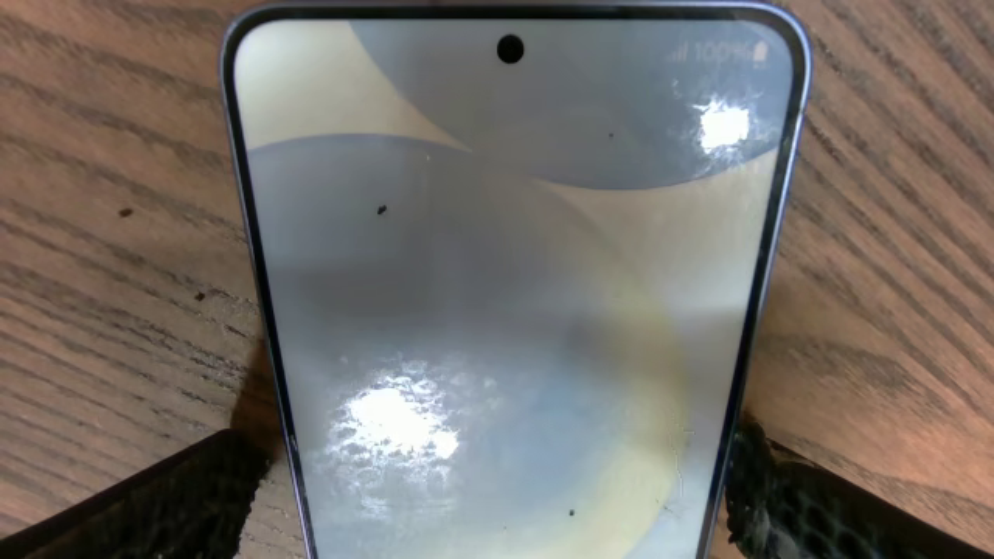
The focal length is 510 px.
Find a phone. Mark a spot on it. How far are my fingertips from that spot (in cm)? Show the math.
Where the fingertips would meet: at (493, 459), depth ~ 9.5 cm
Phone: at (513, 163), depth ~ 7.3 cm
Ahead = object depth - fingertip depth = 7.3 - 9.5 = -2.2 cm
Right of the fingertips ~ 0.3 cm
Down from the fingertips ~ -5.1 cm
Total distance = sqrt(ahead**2 + right**2 + down**2) = sqrt((-2.2)**2 + 0.3**2 + (-5.1)**2) = 5.6 cm
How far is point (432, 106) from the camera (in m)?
0.070
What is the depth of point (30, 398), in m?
0.095
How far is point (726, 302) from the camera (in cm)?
8.1
